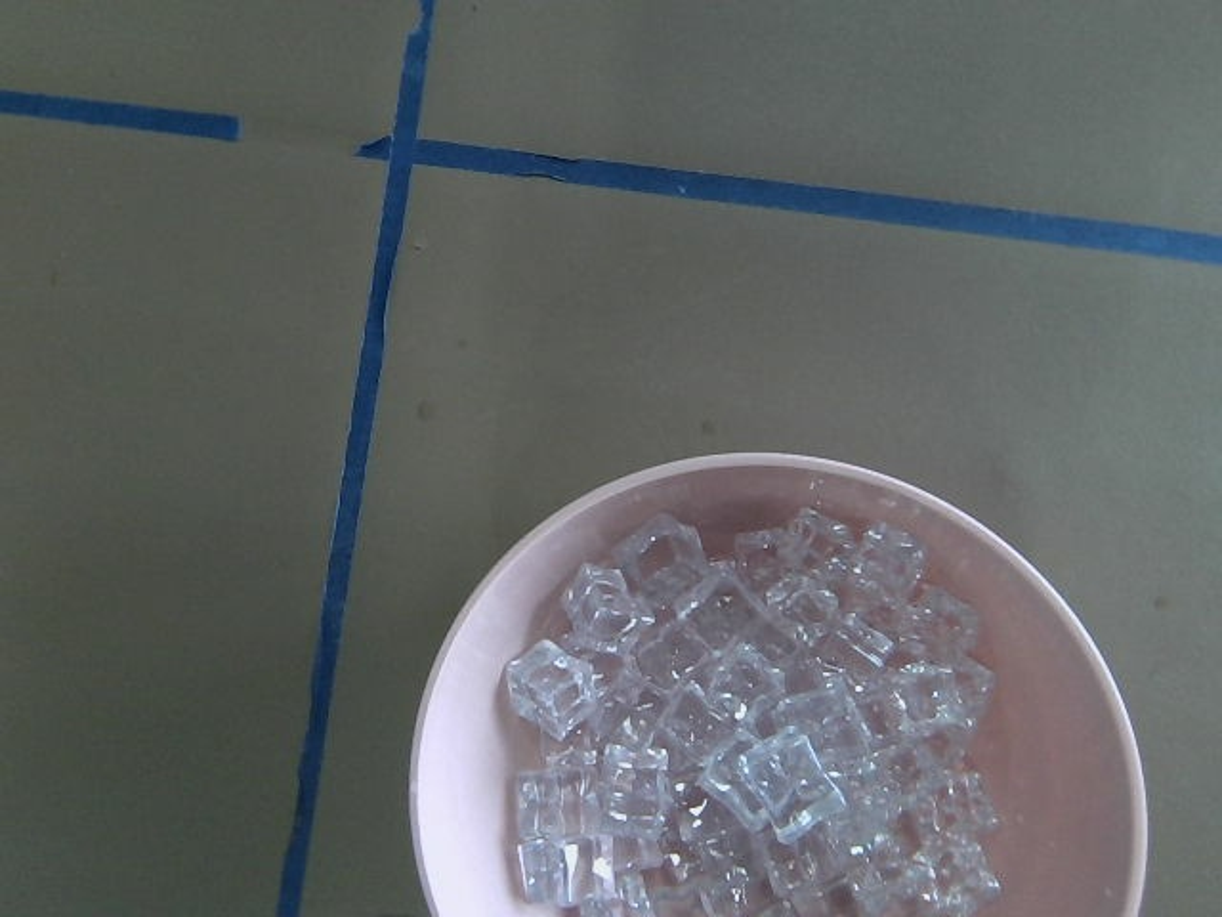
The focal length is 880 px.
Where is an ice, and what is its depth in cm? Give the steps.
Position in the image: (548, 679)
Endpoints: (512, 662), (591, 713)
Apparent span = √((591 − 512)² + (713 − 662)²) = 94 px
Physical span ≈ 3.2 cm
Distance = focal length × physical span / apparent span = 880 × 3.2 / 94 = 30.0 cm
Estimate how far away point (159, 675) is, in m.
0.38
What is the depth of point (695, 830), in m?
0.30
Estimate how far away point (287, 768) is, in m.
0.38
